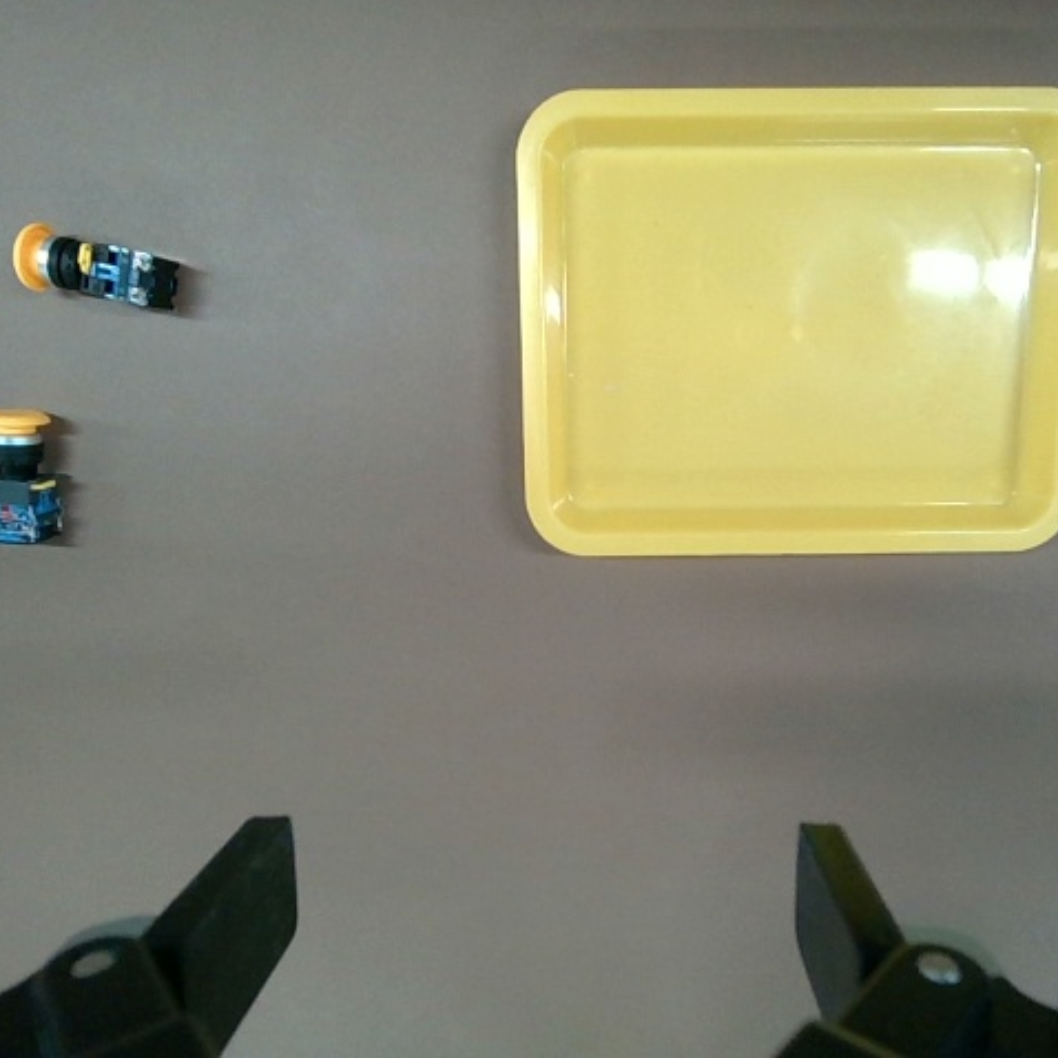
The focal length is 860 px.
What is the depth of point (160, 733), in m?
0.567
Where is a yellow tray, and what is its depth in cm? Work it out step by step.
Position in the image: (811, 317)
Opposite edges: (811, 89), (811, 554)
Span in the image = 554 - 89 = 465 px
Physical span ≈ 26.5 cm
Distance from the camera = focal length · physical span / span in the image = 860 · 26.5 / 465 = 49.0 cm
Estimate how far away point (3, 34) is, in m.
0.490
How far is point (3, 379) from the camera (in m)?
0.526
